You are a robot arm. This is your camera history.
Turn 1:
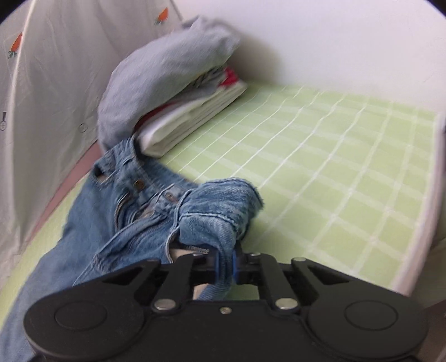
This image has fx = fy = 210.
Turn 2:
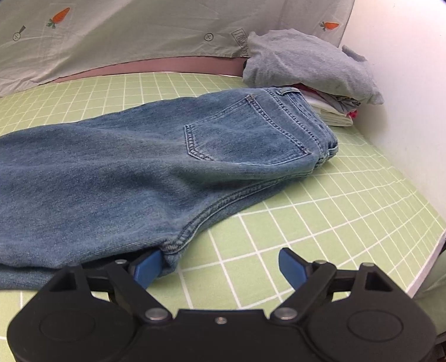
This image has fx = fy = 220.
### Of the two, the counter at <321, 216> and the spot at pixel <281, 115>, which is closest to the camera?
the counter at <321, 216>

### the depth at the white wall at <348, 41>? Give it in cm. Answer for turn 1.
24.1 centimeters

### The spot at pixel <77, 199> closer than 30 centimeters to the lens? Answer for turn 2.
yes

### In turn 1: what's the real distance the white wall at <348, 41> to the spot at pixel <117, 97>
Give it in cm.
43.3 centimeters

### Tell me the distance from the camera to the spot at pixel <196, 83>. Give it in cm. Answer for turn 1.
34.4 centimeters

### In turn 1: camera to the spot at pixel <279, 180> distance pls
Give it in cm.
22.1 centimeters

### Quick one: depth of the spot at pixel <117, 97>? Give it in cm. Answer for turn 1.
32.2 centimeters

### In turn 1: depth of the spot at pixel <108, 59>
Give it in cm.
42.2 centimeters

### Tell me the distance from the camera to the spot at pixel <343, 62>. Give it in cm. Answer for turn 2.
38.7 centimeters

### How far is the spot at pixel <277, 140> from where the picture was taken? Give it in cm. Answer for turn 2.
28.0 centimeters

